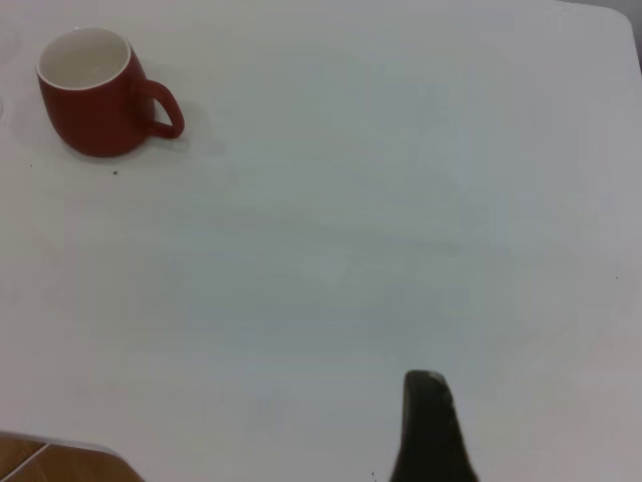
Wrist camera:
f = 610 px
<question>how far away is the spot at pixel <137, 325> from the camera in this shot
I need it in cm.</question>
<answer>50.0 centimetres</answer>
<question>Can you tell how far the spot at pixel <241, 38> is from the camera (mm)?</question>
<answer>675 millimetres</answer>
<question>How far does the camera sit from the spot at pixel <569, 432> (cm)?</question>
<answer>46.0 centimetres</answer>
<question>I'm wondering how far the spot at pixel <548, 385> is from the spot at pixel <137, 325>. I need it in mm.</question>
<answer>329 millimetres</answer>
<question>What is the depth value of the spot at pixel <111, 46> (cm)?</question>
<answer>54.6 centimetres</answer>
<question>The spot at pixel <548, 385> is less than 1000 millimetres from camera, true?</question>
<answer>yes</answer>
